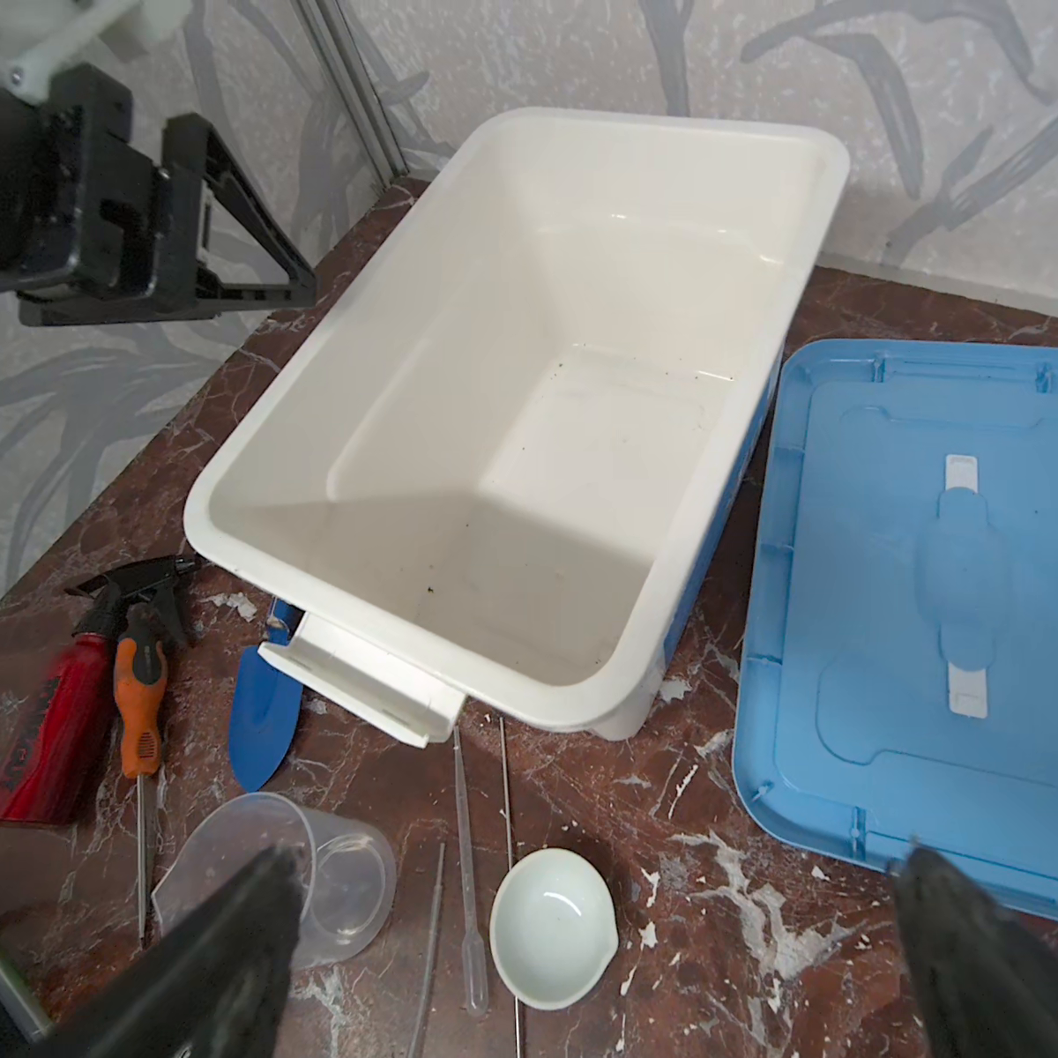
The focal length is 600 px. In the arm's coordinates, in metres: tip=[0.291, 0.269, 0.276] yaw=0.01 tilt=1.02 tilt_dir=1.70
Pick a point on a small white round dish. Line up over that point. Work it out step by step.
Small white round dish: pixel (550, 920)
Where the gripper would land: (684, 904)
Error right in the picture ≈ -0.070 m
Error up in the picture ≈ -0.006 m
Picture right, in the arm's axes = (cos(yaw), sin(yaw)) = (cos(0.01), sin(0.01)) = (1.000, 0.010)
Picture up, in the arm's axes = (-sin(yaw), cos(yaw)) = (-0.010, 1.000)
Move = error right × picture right + error up × picture up = -0.070 × (1.000, 0.010) + (-0.006) × (-0.010, 1.000) = (-0.070, -0.007) m
Target = tip + move = (0.291, 0.269) + (-0.070, -0.007) = (0.221, 0.262) m
Distance to move = √((-0.070)² + (-0.007)²) = 0.070 m
Lined up to begin with (within 0.02 m)? 0.070 ≥ 0.02, so no
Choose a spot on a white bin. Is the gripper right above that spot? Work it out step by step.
White bin: pixel (473, 479)
Where the gripper would land: (684, 904)
Error right in the picture ≈ -0.135 m
Error up in the picture ≈ 0.267 m
Picture right, in the arm's axes = (cos(yaw), sin(yaw)) = (cos(0.01), sin(0.01)) = (1.000, 0.010)
Picture up, in the arm's axes = (-sin(yaw), cos(yaw)) = (-0.010, 1.000)
Move = error right × picture right + error up × picture up = -0.135 × (1.000, 0.010) + 0.267 × (-0.010, 1.000) = (-0.138, 0.266) m
Target = tip + move = (0.291, 0.269) + (-0.138, 0.266) = (0.153, 0.535) m
Distance to move = √((-0.138)² + 0.266²) = 0.300 m
Lined up (within 0.02 m)? 0.300 ≥ 0.02, so no
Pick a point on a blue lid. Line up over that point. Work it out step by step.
Blue lid: pixel (996, 699)
Where the gripper would land: (684, 904)
Error right in the picture ≈ 0.183 m
Error up in the picture ≈ 0.089 m
Picture right, in the arm's axes = (cos(yaw), sin(yaw)) = (cos(0.01), sin(0.01)) = (1.000, 0.010)
Picture up, in the arm's axes = (-sin(yaw), cos(yaw)) = (-0.010, 1.000)
Move = error right × picture right + error up × picture up = 0.183 × (1.000, 0.010) + 0.089 × (-0.010, 1.000) = (0.182, 0.091) m
Target = tip + move = (0.291, 0.269) + (0.182, 0.091) = (0.473, 0.360) m
Distance to move = √(0.182² + 0.091²) = 0.203 m
Lined up to begin with (within 0.02 m)? 0.203 ≥ 0.02, so no
